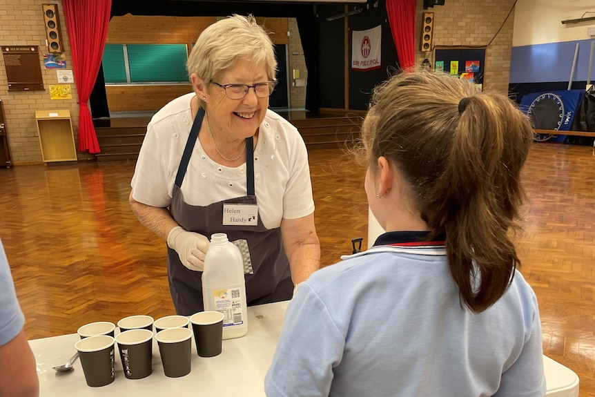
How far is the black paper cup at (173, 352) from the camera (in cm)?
106.5
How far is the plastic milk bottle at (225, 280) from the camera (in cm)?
121.2
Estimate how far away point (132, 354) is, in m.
1.06
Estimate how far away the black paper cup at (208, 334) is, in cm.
114.7
